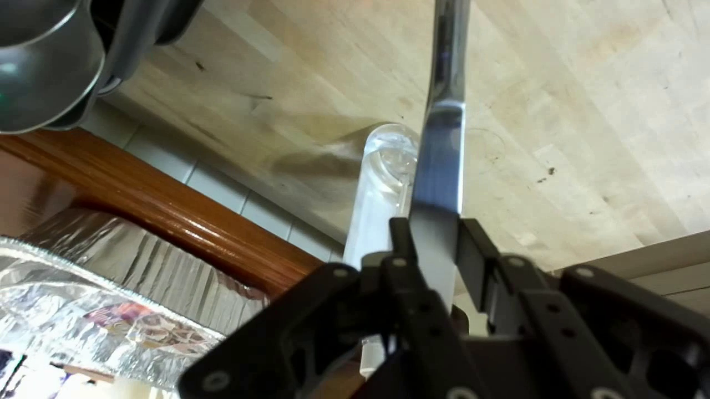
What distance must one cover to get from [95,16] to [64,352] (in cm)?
44.0

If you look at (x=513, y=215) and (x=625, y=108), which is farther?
(x=513, y=215)

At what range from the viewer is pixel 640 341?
0.340 feet

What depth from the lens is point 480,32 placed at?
0.315 meters

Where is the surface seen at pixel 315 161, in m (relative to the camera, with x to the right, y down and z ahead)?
(-0.047, -0.044, 0.459)

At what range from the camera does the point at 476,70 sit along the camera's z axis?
34.2cm

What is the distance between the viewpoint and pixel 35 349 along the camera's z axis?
0.450m

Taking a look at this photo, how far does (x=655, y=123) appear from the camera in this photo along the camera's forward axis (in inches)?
14.03

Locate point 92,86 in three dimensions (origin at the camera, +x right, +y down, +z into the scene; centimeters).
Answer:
(-12.3, -5.3, 18.9)

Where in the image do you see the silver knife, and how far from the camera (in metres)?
[438,158], 0.152 metres

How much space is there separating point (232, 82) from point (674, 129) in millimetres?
402

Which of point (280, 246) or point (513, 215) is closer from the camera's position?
point (280, 246)

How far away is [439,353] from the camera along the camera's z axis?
3.16 inches

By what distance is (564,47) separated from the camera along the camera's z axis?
1.034 feet

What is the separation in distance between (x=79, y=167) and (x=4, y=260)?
9.1 cm

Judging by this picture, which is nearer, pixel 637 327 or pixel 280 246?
pixel 637 327

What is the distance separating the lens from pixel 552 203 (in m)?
0.456

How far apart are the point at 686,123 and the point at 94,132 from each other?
0.558m
